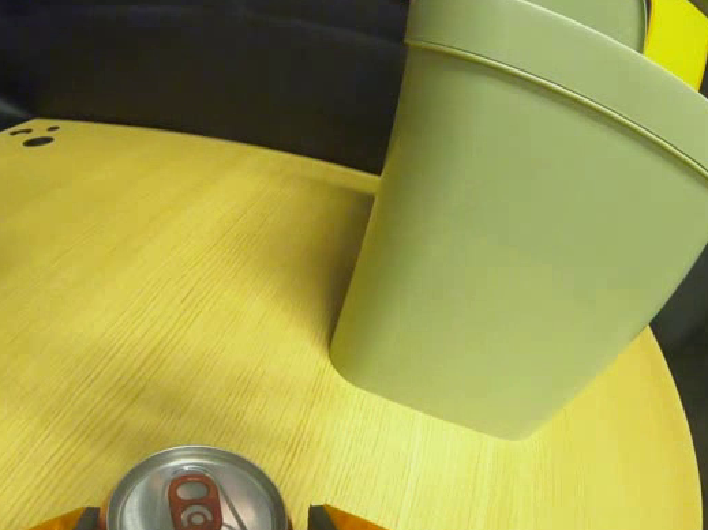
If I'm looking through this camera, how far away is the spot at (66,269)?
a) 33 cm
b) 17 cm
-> a)
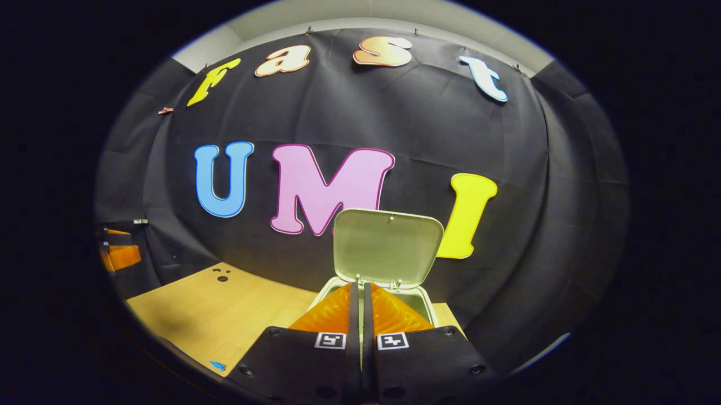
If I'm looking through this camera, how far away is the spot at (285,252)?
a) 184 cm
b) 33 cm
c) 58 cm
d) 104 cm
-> c)
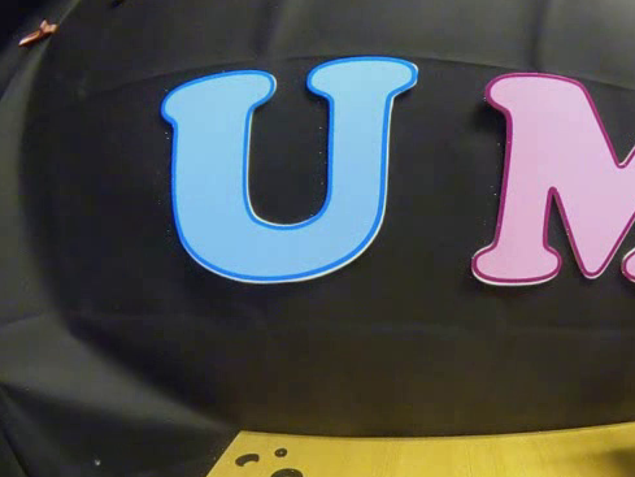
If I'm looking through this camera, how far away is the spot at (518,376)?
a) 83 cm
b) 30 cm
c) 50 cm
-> c)
